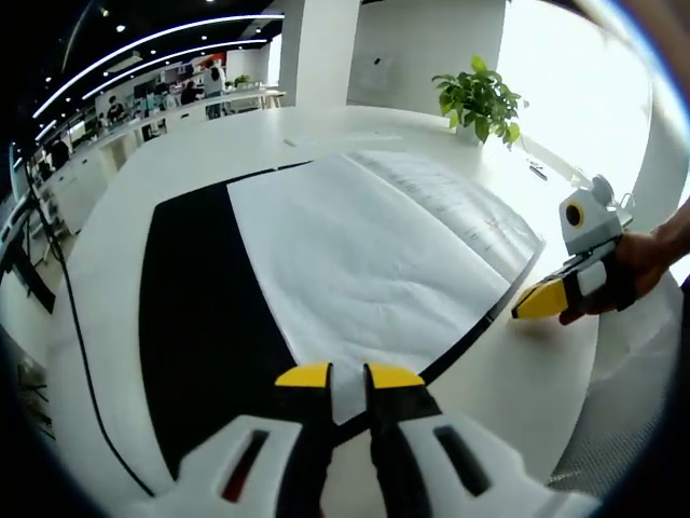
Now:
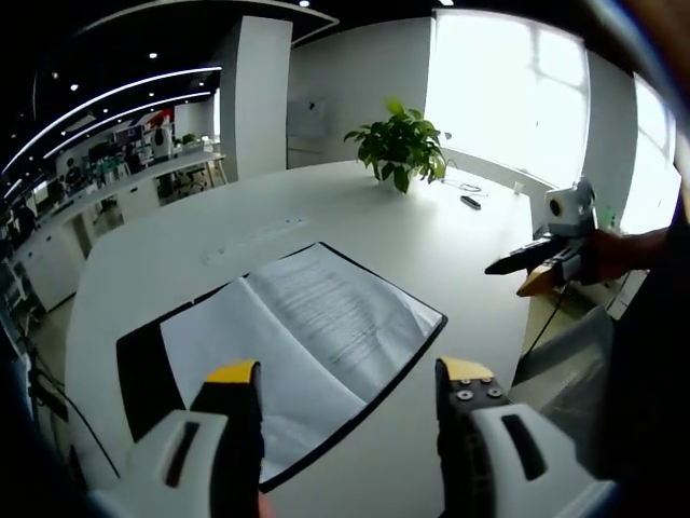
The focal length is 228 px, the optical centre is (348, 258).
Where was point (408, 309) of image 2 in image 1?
[520, 217]
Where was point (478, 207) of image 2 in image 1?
[544, 178]
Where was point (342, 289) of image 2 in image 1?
[454, 185]
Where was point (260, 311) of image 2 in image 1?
[373, 180]
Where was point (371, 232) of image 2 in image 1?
[462, 159]
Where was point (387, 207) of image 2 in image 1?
[466, 151]
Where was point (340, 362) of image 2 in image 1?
[476, 238]
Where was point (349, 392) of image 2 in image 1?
[493, 270]
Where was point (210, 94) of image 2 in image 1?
[266, 42]
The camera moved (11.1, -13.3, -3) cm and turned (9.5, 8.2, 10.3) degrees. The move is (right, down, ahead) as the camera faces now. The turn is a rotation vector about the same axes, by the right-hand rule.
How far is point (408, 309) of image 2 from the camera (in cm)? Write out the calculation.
Match in image 1: (520, 217)
Lens distortion: too large to triangulate
Estimated depth ≈ 33.1 cm
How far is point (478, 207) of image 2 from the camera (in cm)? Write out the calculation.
Match in image 1: (544, 178)
Lens distortion: too large to triangulate
Estimated depth ≈ 82.8 cm
